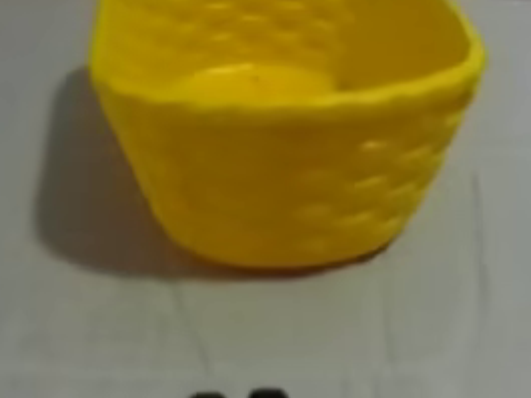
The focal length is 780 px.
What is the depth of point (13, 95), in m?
0.542
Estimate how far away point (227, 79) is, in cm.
53.2
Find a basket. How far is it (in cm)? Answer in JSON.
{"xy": [291, 57], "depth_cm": 53.8}
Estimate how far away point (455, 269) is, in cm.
40.8
